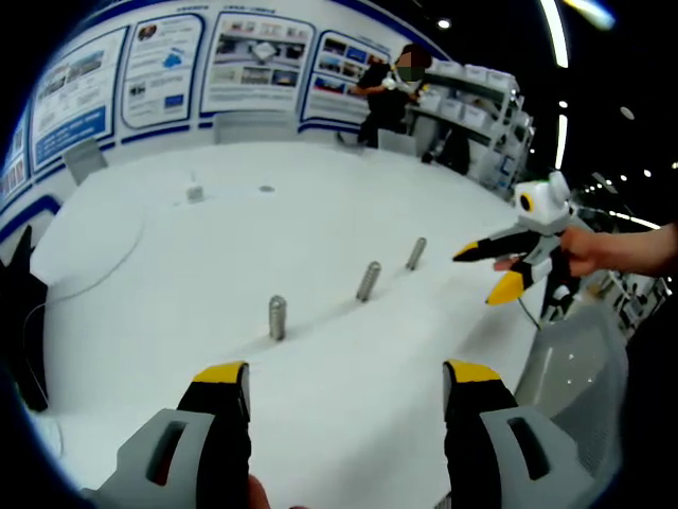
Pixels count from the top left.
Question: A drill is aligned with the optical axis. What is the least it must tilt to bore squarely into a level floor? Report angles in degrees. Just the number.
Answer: 54

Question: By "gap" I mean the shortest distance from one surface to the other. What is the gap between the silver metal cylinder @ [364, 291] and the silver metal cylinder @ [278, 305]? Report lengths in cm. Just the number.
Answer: 10.5

